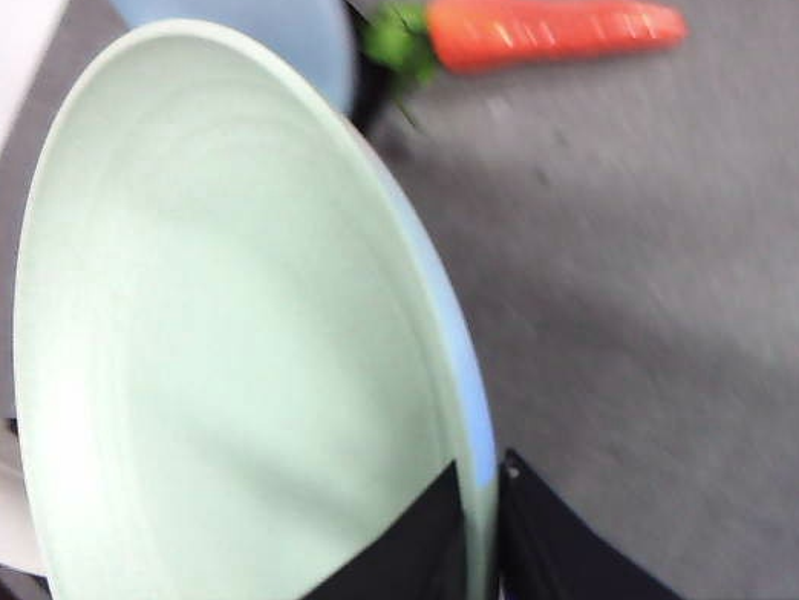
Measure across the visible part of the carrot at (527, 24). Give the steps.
True span ≈ 13.2 cm
Edge pixels: (431, 35), (671, 8)
Apparent span = sqrt((671 - 431)^2 + (35 - 8)^2) = 242 px
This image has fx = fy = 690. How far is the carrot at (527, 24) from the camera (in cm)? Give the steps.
Distance = focal length * true span / apparent span = 690 * 13.2 / 242 = 37.6 cm
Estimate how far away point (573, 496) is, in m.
0.337
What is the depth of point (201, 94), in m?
0.173
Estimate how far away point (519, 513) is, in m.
0.103
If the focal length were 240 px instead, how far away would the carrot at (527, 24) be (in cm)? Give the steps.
Distance = focal length * true span / apparent span = 240 * 13.2 / 242 = 13.1 cm
